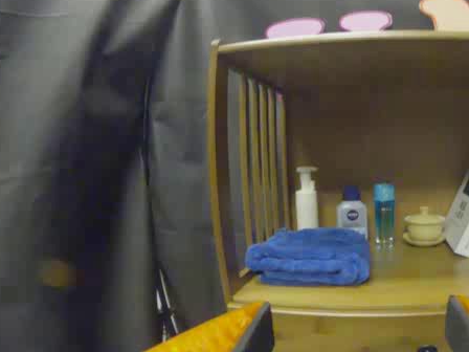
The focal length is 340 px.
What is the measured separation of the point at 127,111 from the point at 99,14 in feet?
0.913

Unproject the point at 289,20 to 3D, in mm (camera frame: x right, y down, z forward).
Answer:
(107, -439, 765)

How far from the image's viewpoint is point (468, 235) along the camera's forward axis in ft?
1.543

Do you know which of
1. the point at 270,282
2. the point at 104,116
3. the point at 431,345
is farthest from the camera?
the point at 104,116

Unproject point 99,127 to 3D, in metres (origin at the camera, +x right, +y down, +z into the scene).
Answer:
(-0.316, -0.119, 0.729)

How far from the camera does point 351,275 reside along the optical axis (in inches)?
16.94

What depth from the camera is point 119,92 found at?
0.770 m

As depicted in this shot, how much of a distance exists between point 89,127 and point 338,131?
0.553 m

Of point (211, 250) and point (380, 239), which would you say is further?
point (211, 250)

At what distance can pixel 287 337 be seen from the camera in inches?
15.96

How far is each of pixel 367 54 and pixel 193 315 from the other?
0.859m

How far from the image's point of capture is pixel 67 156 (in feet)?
2.170

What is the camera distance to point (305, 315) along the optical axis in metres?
0.391

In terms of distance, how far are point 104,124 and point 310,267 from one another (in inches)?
22.59

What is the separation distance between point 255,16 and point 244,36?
68mm

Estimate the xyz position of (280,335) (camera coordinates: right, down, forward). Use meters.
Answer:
(0.045, 0.241, 0.409)

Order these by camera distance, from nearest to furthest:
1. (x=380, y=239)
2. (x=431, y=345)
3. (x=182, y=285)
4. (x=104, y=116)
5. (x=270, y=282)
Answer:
1. (x=431, y=345)
2. (x=270, y=282)
3. (x=380, y=239)
4. (x=104, y=116)
5. (x=182, y=285)

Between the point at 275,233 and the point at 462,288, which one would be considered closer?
the point at 462,288

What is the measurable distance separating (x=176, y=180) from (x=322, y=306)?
1.816ft

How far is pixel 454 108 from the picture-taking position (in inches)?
23.76

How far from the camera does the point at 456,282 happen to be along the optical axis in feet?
1.228

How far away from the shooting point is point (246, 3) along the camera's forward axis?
802 millimetres

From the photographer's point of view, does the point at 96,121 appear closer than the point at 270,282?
No
